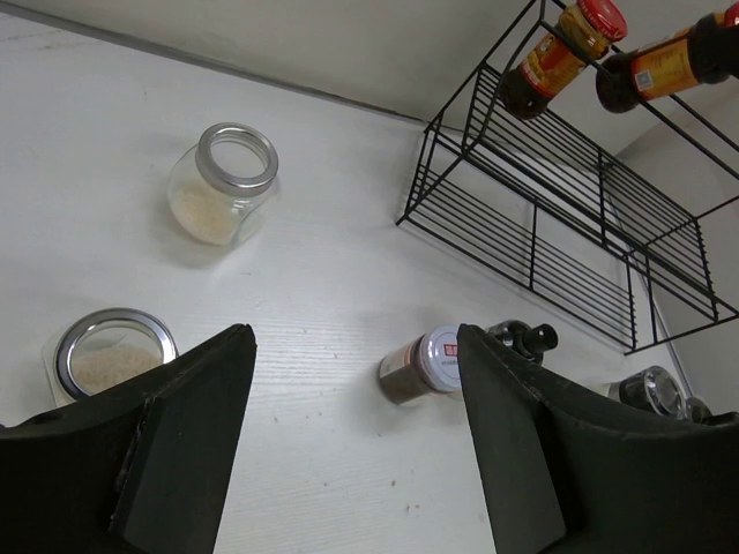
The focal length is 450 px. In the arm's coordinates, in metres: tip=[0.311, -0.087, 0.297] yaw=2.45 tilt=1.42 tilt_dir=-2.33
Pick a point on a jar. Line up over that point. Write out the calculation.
Jar: at (219, 195)
Spot straight below the gripper: (210, 455)
Error right in the picture ~ -0.040 m
Error up in the picture ~ 0.196 m
Picture right, in the arm's axes = (cos(yaw), sin(yaw)) = (cos(2.45), sin(2.45)) = (-0.770, 0.638)
Picture up, in the arm's axes = (-sin(yaw), cos(yaw)) = (-0.638, -0.770)
Move = error right * picture right + error up * picture up = -0.040 * (-0.770, 0.638) + 0.196 * (-0.638, -0.770) = (-0.094, -0.176) m
Target = tip + move = (0.311, -0.087) + (-0.094, -0.176) = (0.217, -0.263) m
Distance to move = sqrt((-0.094)**2 + (-0.176)**2) = 0.200 m
Lined up already (within 0.02 m)? 0.200 >= 0.02, so no
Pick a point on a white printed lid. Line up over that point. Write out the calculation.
White printed lid: at (437, 352)
Spot straight below the gripper: (210, 455)
Error right in the picture ~ 0.167 m
Error up in the picture ~ 0.087 m
Picture right, in the arm's axes = (cos(yaw), sin(yaw)) = (cos(2.45), sin(2.45)) = (-0.770, 0.638)
Picture up, in the arm's axes = (-sin(yaw), cos(yaw)) = (-0.638, -0.770)
Move = error right * picture right + error up * picture up = 0.167 * (-0.770, 0.638) + 0.087 * (-0.638, -0.770) = (-0.184, 0.040) m
Target = tip + move = (0.311, -0.087) + (-0.184, 0.040) = (0.127, -0.047) m
Distance to move = sqrt((-0.184)**2 + 0.040**2) = 0.188 m
Lined up already (within 0.02 m)? 0.188 >= 0.02, so no
